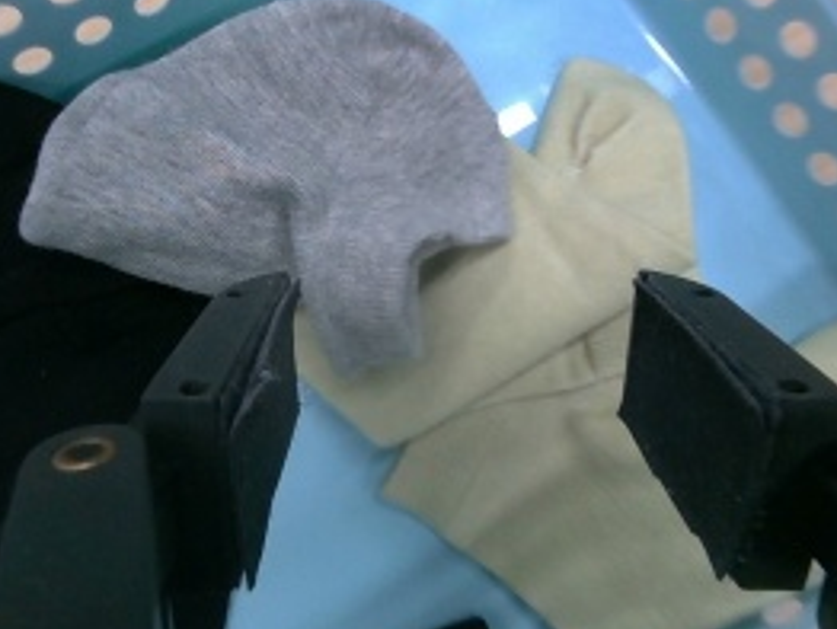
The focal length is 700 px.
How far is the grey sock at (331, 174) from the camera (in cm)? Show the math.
Physical size ≈ 9.1 cm
Edges: (102, 78), (491, 241)
Apparent size = sqrt((491 - 102)^2 + (241 - 78)^2) = 422 px
Depth = focal length * physical size / apparent size = 700 * 9.1 / 422 = 15.1 cm
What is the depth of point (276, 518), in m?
0.164
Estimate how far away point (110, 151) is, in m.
0.138
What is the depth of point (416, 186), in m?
0.153
